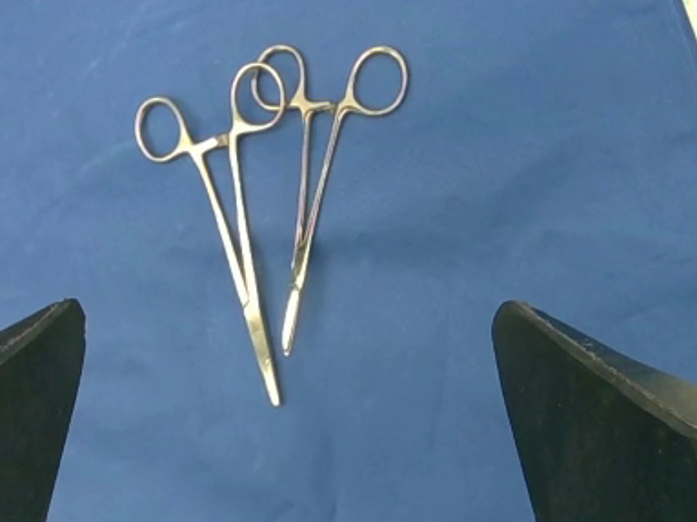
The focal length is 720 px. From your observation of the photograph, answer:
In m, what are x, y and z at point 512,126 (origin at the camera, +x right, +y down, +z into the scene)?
(0.061, -0.051, 0.273)

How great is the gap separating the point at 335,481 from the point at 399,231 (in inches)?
4.05

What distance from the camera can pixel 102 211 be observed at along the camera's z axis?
0.312 meters

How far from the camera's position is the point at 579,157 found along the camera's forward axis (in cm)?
26.7

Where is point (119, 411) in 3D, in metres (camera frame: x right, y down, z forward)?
(-0.101, 0.066, 0.310)

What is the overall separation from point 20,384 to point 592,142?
218 millimetres

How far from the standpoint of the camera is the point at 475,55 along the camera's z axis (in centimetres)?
27.5

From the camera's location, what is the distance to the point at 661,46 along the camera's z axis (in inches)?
10.24

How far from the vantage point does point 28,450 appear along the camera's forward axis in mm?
116

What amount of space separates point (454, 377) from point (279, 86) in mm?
136

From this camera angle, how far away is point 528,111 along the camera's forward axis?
27.1 centimetres

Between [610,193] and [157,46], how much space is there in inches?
7.71

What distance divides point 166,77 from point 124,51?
0.98 inches

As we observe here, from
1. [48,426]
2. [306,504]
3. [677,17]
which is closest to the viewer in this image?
[48,426]

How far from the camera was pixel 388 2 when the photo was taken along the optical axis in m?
0.283

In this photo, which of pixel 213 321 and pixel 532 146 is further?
pixel 213 321

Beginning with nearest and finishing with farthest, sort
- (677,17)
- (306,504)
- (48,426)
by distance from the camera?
(48,426)
(677,17)
(306,504)

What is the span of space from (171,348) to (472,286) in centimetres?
12.9

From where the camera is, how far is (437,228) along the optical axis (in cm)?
27.9

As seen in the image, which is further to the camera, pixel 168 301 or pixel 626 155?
pixel 168 301

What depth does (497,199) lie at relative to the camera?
274 millimetres

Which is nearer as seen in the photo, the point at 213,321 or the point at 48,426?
the point at 48,426

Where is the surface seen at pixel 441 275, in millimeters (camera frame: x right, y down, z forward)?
(35, 5, 280)
